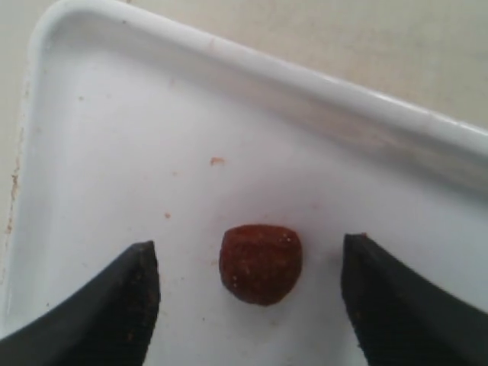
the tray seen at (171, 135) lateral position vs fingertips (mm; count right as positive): -30
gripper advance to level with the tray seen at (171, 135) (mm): 42
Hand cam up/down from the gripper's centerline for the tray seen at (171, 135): up
